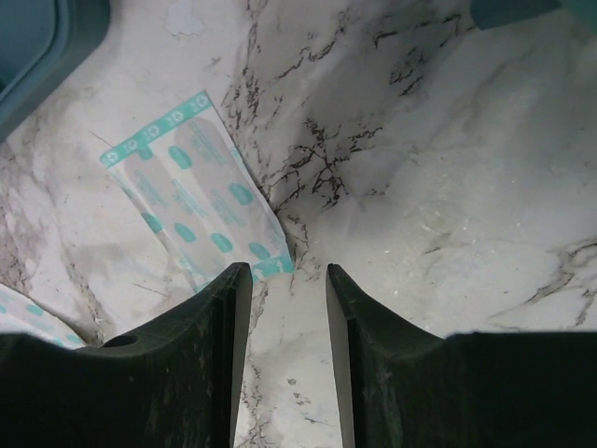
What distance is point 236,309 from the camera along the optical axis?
0.12 metres

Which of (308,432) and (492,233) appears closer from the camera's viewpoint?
(492,233)

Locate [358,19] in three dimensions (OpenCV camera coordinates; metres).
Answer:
(0.019, -0.071, 0.123)

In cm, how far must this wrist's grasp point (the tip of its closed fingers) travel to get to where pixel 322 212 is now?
3.2

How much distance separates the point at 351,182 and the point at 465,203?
46 mm

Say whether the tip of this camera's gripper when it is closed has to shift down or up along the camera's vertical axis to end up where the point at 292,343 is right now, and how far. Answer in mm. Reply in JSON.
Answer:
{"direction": "down", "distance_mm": 45}

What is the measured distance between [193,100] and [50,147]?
0.08 m

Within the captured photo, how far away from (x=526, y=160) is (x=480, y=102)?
0.092 feet

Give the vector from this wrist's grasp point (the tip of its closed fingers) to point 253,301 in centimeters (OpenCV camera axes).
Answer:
(-2.0, 2.0, 4.5)

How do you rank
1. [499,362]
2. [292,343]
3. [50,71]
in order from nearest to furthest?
[499,362]
[50,71]
[292,343]

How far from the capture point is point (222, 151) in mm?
157

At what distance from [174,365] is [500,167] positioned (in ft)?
0.42

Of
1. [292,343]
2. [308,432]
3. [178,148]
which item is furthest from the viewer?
[308,432]

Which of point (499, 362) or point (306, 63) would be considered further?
point (306, 63)

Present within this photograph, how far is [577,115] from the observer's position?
12.3cm

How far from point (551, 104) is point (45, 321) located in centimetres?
30.1

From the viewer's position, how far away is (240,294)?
4.89 inches

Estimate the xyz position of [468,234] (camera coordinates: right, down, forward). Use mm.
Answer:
(69, 3, 151)

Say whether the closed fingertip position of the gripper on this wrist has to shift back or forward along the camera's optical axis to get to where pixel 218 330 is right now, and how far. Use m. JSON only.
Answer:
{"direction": "back", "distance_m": 0.053}

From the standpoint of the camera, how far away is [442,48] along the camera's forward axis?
0.400 ft

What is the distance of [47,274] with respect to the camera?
0.720ft

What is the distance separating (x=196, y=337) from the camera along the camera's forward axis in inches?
3.12

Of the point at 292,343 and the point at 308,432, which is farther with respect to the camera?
the point at 308,432

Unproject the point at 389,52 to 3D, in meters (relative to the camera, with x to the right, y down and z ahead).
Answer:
(0.031, -0.060, 0.126)

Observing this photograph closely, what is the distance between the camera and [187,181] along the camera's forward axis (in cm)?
16.8

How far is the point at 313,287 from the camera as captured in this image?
18.1cm

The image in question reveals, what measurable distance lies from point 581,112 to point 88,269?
9.58 inches
